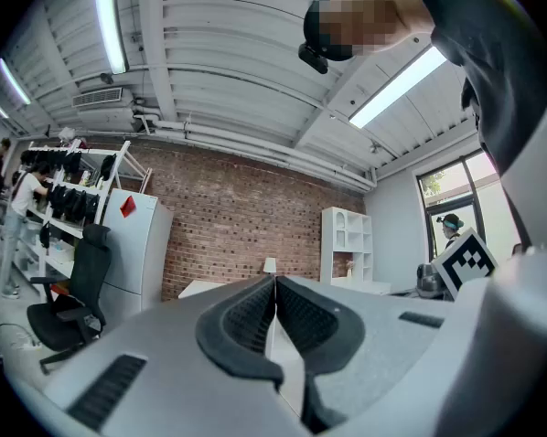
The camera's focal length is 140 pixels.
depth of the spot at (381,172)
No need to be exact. about 8 ft
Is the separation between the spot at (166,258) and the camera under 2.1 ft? no
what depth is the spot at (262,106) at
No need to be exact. about 5 ft
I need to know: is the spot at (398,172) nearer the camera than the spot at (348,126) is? no
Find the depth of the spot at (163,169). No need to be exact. about 5 ft
